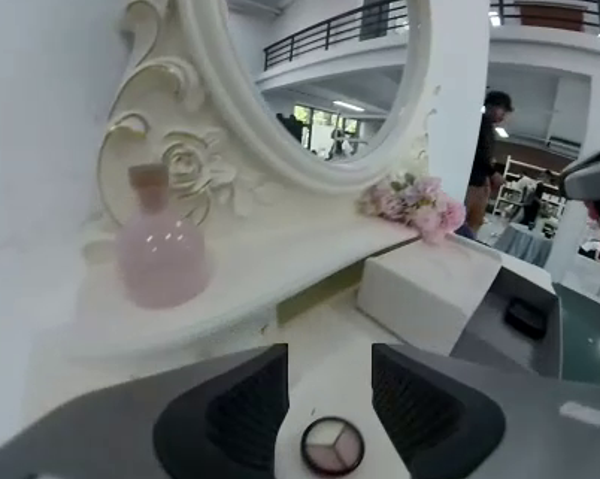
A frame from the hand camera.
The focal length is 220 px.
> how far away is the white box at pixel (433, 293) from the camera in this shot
21.6 cm
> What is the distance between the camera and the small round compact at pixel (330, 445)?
13.5 cm
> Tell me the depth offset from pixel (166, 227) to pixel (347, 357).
6.8 cm
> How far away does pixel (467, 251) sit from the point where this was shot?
33.7 cm
